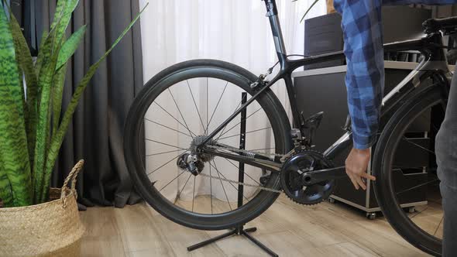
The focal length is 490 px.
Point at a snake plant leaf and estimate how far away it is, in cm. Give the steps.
Location: (73, 107)
Edge pixels: (42, 198), (147, 3)
Span in pixels = sqrt((147 - 42)^2 + (198 - 3)^2) = 221 px
Physical span: about 75.0 cm
Distance = focal length * physical span / span in pixels = 490 * 75.0 / 221 = 166.3 cm
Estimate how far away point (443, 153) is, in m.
1.233
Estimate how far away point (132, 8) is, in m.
2.440
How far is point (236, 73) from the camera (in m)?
1.996
